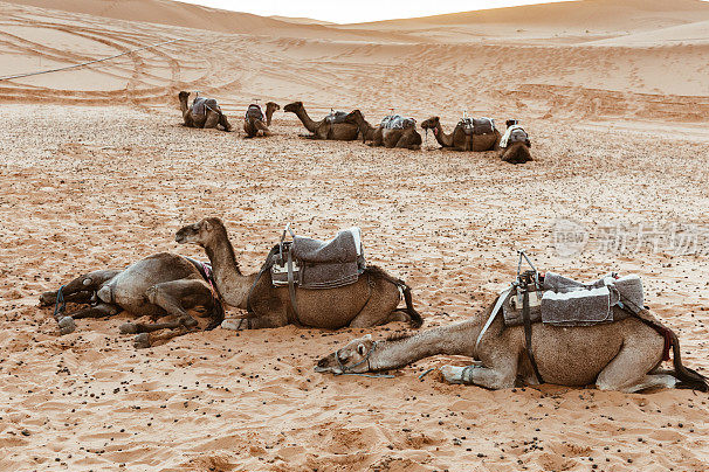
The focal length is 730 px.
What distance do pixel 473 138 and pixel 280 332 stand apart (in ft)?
46.1

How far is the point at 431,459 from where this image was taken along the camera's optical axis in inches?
211

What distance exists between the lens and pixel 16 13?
3901 cm

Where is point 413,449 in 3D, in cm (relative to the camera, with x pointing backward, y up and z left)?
(-551, -161, -45)

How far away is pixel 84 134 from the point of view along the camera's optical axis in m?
19.3

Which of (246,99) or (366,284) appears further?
(246,99)

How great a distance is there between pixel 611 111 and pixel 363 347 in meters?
26.4

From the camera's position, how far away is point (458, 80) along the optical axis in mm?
36613

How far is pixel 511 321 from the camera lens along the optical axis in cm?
627

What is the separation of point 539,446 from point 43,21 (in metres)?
39.6

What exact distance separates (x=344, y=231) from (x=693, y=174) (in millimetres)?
13161

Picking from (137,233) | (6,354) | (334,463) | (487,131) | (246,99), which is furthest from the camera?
(246,99)

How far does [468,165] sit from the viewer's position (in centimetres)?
1896

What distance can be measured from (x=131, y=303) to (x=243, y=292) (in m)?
1.33

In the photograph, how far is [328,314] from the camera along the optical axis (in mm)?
7699

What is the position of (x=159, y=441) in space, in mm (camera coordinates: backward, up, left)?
(-5639, -1593, 1512)

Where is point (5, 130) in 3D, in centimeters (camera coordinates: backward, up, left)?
(-1931, 282, 930)

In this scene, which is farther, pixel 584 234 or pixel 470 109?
pixel 470 109

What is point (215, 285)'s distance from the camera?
8043 millimetres

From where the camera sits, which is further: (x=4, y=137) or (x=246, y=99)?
(x=246, y=99)

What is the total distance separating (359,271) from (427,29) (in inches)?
2790

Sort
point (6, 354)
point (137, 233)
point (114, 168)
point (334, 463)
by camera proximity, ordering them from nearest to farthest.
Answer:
point (334, 463), point (6, 354), point (137, 233), point (114, 168)

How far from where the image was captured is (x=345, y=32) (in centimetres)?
5946
